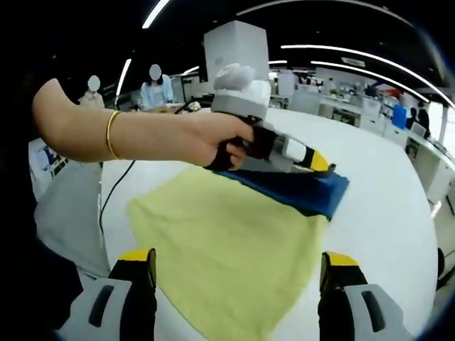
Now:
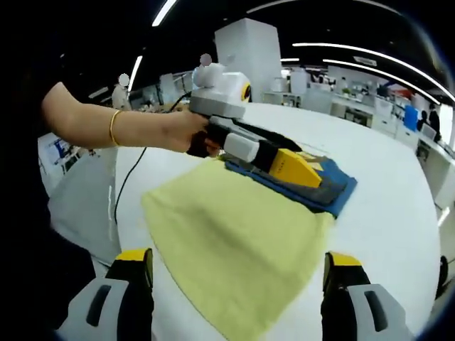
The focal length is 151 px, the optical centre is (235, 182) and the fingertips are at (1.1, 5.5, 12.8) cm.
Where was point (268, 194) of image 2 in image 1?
[258, 198]
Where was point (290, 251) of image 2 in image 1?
[284, 257]
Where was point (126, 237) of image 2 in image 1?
[113, 247]
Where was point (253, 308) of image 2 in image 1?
[248, 318]
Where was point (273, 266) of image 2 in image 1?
[267, 273]
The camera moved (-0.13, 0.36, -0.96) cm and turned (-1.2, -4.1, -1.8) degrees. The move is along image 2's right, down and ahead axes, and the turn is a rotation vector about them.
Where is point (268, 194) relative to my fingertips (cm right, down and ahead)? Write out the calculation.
Same point in image 1: (258, 198)
Lens distortion: small
With the camera's turn undone = (258, 198) rotated by (1.2, 4.1, 1.8) degrees = (269, 196)
Parallax in y = 196 - 194 = 2 px, too small to triangulate
Depth by eye ≈ 28.2 cm
Right of the camera = (x - centre x) × depth / focal length = (268 - 235) × 28.2 / 151 = 6.2 cm
Down from the camera = (y - centre y) × depth / focal length = (194 - 182) × 28.2 / 151 = 2.2 cm
From the fingertips = (right, down, depth) - fingertips = (6.2, 2.2, 28.2) - (1.1, 5.5, 12.8) = (5.1, -3.3, 15.4) cm
Between the fingers? no
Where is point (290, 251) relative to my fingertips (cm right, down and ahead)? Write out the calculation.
Same point in image 1: (284, 257)
Lens distortion: too large to triangulate
Depth by eye ≈ 18.2 cm
Right of the camera ≈ 7.5 cm
Down from the camera ≈ 9.5 cm
From the fingertips = (right, down, depth) - fingertips = (7.5, 9.5, 18.2) - (1.1, 5.5, 12.8) = (6.4, 4.0, 5.4) cm
Between the fingers? no
